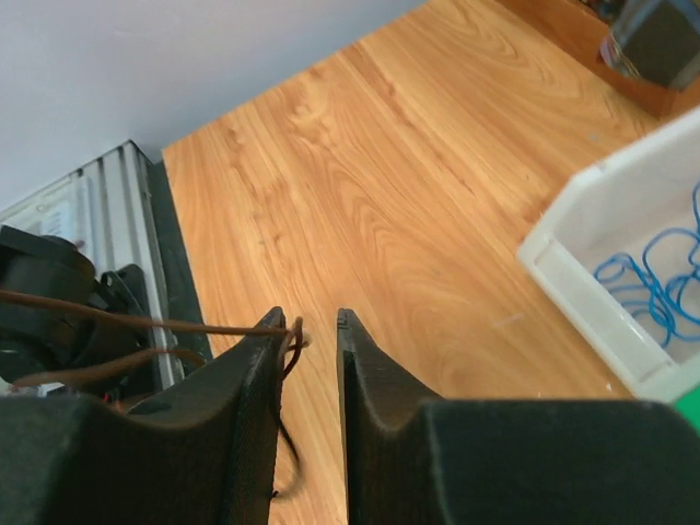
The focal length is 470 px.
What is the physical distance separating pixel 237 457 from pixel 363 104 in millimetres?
462

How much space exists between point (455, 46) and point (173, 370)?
42.3 centimetres

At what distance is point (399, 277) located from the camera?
36.9 cm

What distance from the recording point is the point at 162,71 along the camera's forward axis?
53.6 centimetres

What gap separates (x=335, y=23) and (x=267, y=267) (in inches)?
13.43

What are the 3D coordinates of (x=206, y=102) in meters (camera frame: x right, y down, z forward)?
(-0.180, -0.201, 0.580)

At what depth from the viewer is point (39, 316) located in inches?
11.08

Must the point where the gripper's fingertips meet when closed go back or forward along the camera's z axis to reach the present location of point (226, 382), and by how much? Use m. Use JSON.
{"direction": "back", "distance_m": 0.062}

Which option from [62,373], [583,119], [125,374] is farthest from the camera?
[583,119]

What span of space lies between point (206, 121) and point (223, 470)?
601 mm

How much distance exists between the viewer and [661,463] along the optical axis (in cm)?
3.2

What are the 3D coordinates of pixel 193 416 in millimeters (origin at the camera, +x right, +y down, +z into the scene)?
(-22, 21, 64)

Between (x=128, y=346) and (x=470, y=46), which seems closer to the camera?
(x=128, y=346)

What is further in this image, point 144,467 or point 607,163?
point 607,163

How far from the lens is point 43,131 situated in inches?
21.02

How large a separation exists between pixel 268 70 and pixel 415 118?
9.08 inches

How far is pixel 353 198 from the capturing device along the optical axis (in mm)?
426

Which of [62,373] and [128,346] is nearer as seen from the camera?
[62,373]

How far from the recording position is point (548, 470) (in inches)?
1.24

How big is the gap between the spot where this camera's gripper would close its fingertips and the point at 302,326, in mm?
225

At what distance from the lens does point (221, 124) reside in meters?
0.546

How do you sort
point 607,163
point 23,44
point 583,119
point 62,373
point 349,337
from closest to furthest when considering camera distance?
point 349,337
point 607,163
point 62,373
point 583,119
point 23,44

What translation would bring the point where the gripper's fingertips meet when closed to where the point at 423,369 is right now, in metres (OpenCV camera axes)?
(0.062, 0.055, 0.177)

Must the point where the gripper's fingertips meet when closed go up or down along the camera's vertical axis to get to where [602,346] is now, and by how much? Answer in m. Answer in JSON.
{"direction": "down", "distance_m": 0.029}

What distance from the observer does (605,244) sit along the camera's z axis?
13.04 inches

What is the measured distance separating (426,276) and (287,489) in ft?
0.589

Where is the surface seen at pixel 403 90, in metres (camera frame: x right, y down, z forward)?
(0.054, -0.177, 0.483)
